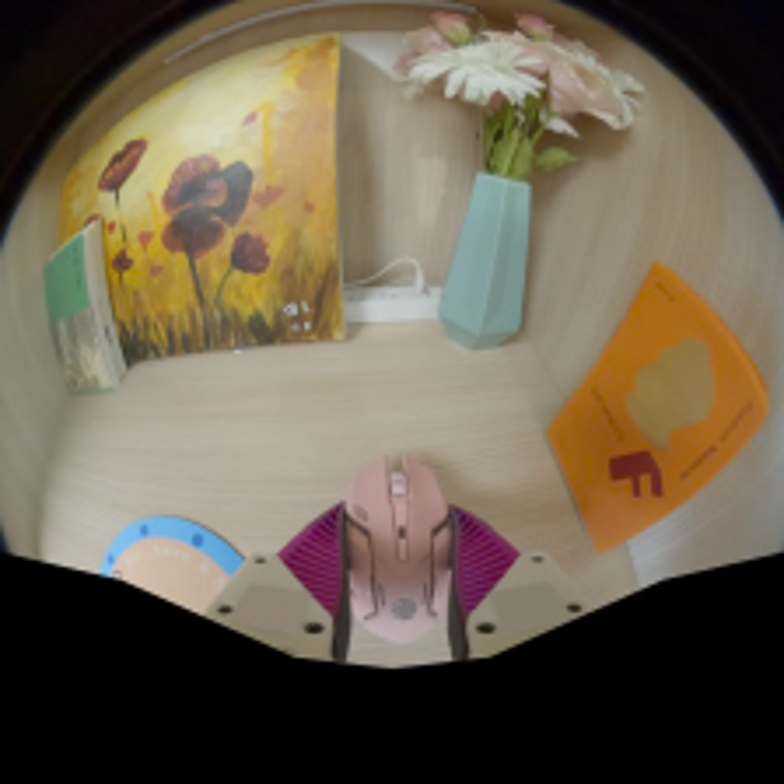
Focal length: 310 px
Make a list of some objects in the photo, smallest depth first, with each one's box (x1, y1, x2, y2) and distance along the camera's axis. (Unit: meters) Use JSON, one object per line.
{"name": "teal vase", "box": [438, 172, 532, 350], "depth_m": 0.285}
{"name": "white power strip", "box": [343, 287, 441, 322], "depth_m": 0.362}

